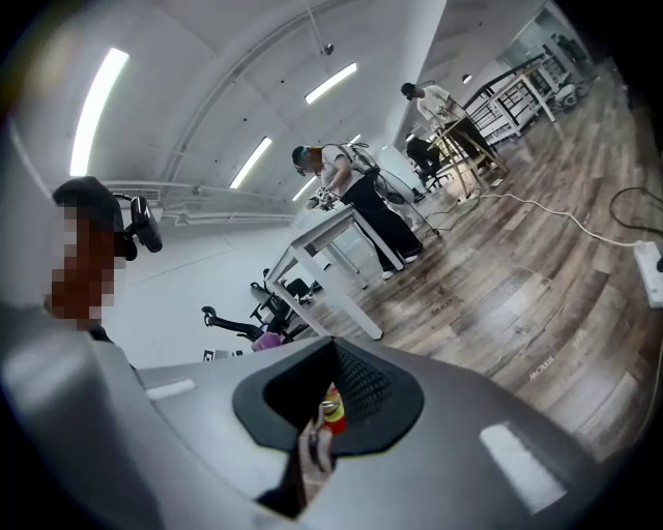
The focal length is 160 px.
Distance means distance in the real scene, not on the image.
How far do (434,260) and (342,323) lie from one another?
963 millimetres

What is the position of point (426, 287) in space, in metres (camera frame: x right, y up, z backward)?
(0.583, -0.170, -0.916)

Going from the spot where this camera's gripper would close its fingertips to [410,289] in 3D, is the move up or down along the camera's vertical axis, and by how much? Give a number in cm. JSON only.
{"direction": "down", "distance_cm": 14.9}

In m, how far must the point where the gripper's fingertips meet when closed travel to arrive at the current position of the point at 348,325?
1.288

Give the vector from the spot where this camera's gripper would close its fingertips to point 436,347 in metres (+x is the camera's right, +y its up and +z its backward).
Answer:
(0.432, -0.311, -0.434)

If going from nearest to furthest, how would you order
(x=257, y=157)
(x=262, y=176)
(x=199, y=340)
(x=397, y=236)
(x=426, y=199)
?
(x=397, y=236) → (x=199, y=340) → (x=257, y=157) → (x=426, y=199) → (x=262, y=176)

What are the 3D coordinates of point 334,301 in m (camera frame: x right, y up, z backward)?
(-0.018, -0.573, -2.147)

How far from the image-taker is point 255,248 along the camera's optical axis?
13.244ft

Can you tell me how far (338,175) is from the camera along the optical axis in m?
1.129

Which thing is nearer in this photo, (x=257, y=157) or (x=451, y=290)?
(x=451, y=290)

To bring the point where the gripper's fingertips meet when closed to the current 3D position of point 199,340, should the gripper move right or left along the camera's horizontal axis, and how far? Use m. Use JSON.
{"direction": "left", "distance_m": 1.944}

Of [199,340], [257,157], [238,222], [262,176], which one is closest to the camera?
[199,340]

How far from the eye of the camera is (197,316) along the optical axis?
1.869 metres

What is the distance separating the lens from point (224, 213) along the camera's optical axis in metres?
3.051

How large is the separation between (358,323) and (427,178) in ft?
13.009

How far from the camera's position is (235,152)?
109.70 inches

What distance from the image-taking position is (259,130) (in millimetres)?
2756

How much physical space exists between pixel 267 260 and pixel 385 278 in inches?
140.09

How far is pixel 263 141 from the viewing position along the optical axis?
7.407 feet

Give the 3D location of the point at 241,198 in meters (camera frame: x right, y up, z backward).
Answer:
(-2.802, 1.883, -4.101)

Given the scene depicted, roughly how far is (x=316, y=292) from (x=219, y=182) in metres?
3.646

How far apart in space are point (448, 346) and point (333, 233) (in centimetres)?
92.5

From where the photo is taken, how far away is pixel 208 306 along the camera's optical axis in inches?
50.96

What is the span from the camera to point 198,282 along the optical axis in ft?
7.246

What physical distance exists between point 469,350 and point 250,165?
3692 mm

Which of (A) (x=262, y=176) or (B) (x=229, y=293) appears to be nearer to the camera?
(B) (x=229, y=293)

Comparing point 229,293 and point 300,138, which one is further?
point 300,138
